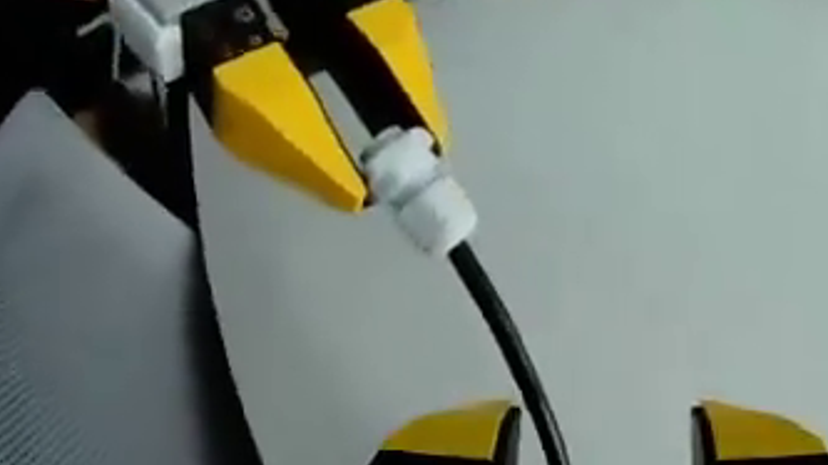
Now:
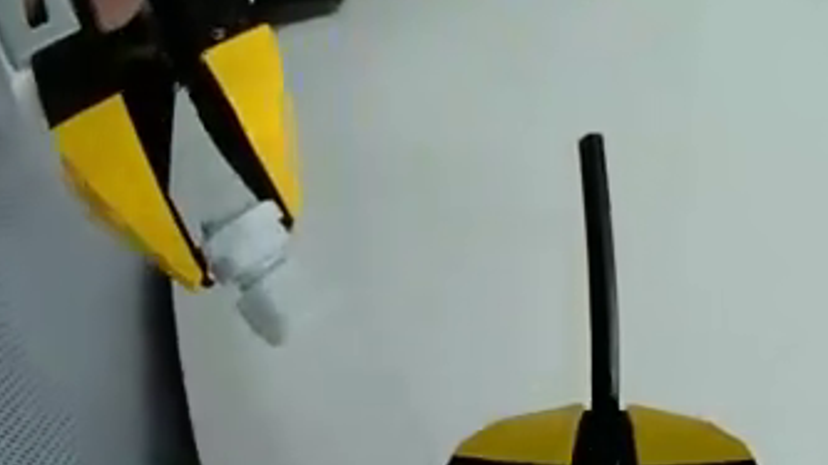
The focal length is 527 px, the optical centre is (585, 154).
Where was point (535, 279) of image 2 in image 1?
[542, 262]
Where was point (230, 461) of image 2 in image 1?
[287, 455]
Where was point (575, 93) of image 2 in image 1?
[553, 109]
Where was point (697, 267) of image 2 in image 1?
[682, 234]
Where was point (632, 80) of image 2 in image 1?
[602, 92]
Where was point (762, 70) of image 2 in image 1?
[717, 69]
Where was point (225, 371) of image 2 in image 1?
[274, 378]
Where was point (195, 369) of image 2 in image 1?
[245, 380]
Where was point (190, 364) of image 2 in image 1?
[240, 377]
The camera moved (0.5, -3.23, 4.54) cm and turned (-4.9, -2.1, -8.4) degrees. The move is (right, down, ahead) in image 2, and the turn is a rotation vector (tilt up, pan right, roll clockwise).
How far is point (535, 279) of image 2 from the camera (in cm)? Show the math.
Match in image 1: (542, 262)
Lens distortion: small
Without the rotation = (542, 262) rotated by (4.9, 2.1, 8.4) degrees = (550, 210)
Shift in y = 210 − 279 = -69 px
Pixels from centre = 210 − 154 = 56 px
Depth = (focal length × move down − pixels from centre × move ahead) / shift = (527 × (-3.23) − 56 × 4.54) / (-69) = (-1702.21 − 254.24) / (-69) = -1956.45 / (-69) = 28.4 cm
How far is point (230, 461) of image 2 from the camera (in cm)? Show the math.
Match in image 1: (287, 455)
Lens distortion: too large to triangulate
Depth by eye ≈ 17.0 cm
